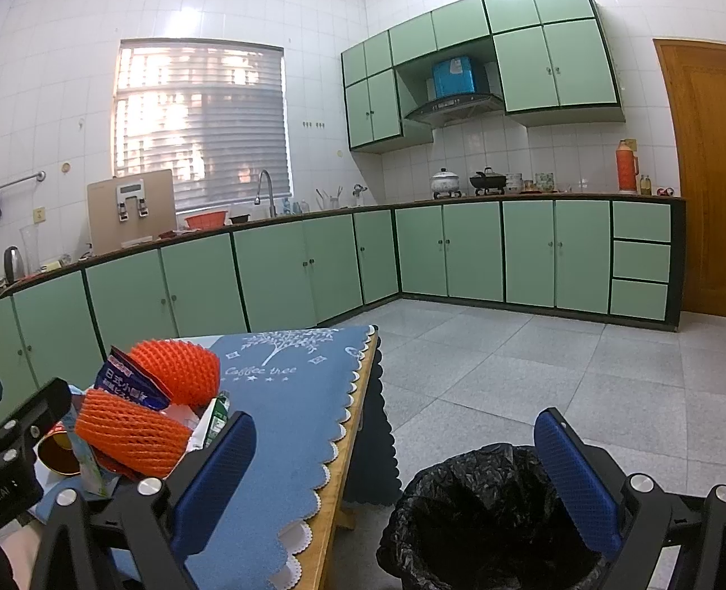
The spot at pixel (293, 180): more than 5.6 meters from the lens or not?
(A) Yes (B) No
Answer: (B) No
From where this photo was taken, how far away is the black bag at pixel (484, 525)?
(A) 0.7 meters (B) 0.5 meters
Answer: (B) 0.5 meters
Where along the depth axis is the spot at pixel (245, 254), counting from the camera?
(A) 0.6 meters (B) 0.4 meters (C) 1.9 meters (D) 1.1 meters
Answer: (C) 1.9 meters
Between the spot at pixel (567, 490) and the spot at pixel (381, 80), which is nearer the lens?
(A) the spot at pixel (567, 490) (B) the spot at pixel (381, 80)
Answer: (A) the spot at pixel (567, 490)
How far off is the spot at pixel (381, 80) from the black bag at pixel (484, 525)?
(A) 4.8 meters (B) 3.2 meters
Answer: (B) 3.2 meters
Give an estimate of the distance between the spot at pixel (314, 84) and the spot at pixel (245, 254).
(A) 4.0 meters (B) 1.9 meters (C) 0.9 meters (D) 8.4 meters
Answer: (B) 1.9 meters
Quick one: depth of the spot at pixel (314, 84)?
(A) 2.7 meters (B) 1.6 meters
Answer: (A) 2.7 meters
